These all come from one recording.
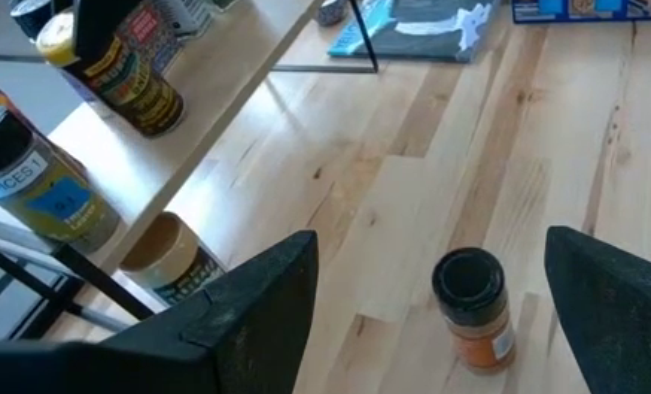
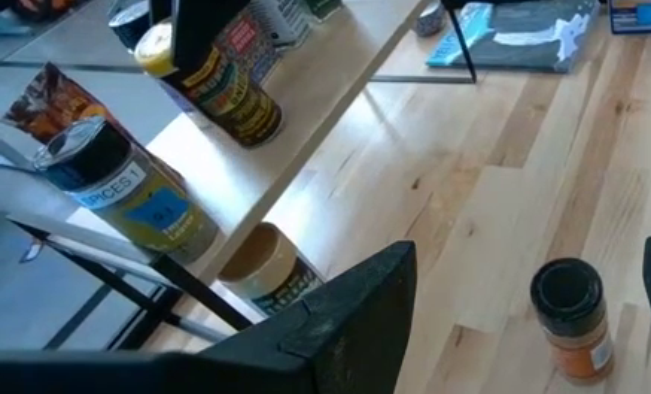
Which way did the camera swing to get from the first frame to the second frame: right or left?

left

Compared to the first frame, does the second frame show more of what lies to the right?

no

